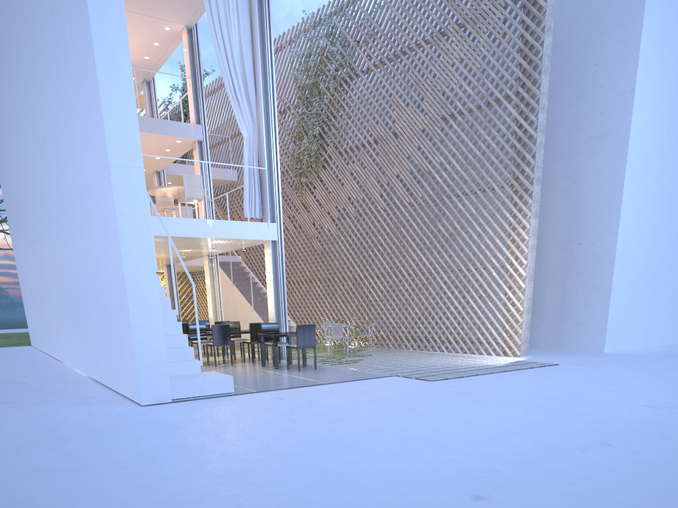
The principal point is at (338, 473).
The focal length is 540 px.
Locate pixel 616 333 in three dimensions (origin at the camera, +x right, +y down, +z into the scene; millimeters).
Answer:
(3065, -1544, 6011)

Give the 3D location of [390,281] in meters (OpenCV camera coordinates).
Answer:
(0.66, -2.41, 6.87)

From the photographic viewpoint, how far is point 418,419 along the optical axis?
2916 mm

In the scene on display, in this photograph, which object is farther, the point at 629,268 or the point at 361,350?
the point at 361,350

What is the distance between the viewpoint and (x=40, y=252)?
6.31 metres

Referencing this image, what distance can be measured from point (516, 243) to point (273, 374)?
288 cm

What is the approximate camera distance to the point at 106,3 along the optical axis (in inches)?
114

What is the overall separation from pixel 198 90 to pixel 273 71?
1.90 meters

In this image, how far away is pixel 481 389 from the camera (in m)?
3.82

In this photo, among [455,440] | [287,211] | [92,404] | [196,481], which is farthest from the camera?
[287,211]

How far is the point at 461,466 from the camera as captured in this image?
2.09m

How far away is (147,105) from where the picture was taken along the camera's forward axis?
7.97 metres

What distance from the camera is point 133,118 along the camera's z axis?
310 centimetres

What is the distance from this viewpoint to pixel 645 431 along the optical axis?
99.9 inches

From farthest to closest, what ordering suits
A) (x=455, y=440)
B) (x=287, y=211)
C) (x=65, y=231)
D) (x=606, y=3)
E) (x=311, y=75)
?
1. (x=287, y=211)
2. (x=311, y=75)
3. (x=606, y=3)
4. (x=65, y=231)
5. (x=455, y=440)

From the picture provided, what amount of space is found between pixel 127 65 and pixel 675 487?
3.47m

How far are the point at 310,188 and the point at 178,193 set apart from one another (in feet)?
8.94

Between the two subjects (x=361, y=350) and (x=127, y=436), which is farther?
(x=361, y=350)

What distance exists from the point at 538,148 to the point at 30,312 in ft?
24.9

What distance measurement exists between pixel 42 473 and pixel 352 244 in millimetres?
6098

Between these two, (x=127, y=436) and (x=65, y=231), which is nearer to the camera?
(x=127, y=436)

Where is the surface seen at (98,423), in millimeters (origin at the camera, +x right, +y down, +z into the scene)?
(-1337, -274, 3035)

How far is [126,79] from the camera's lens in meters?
3.03
